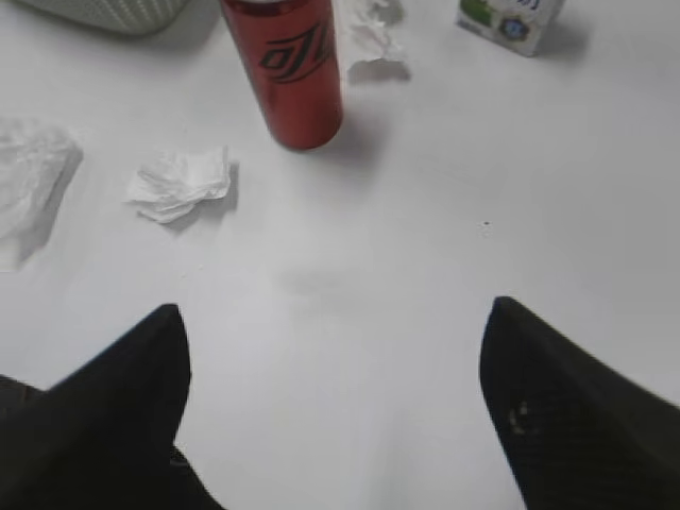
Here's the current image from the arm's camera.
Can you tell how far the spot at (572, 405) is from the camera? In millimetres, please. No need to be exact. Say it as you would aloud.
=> Eighty-one millimetres.
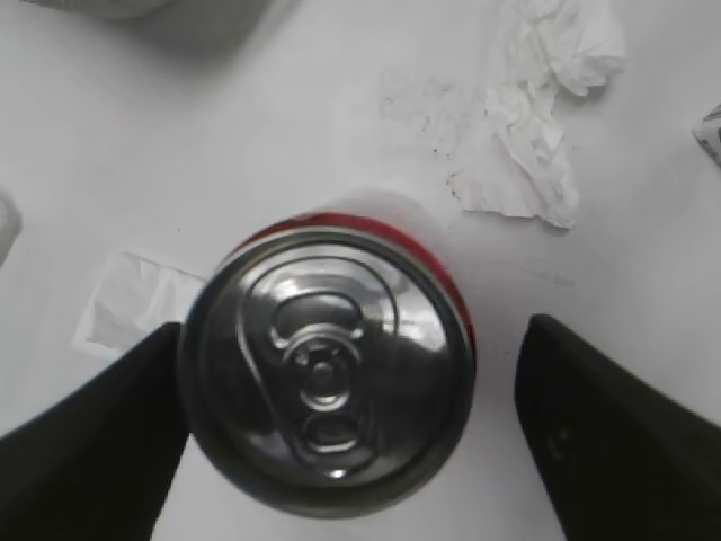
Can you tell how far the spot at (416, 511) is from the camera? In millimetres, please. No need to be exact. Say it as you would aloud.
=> Two hundred fifty-six millimetres.
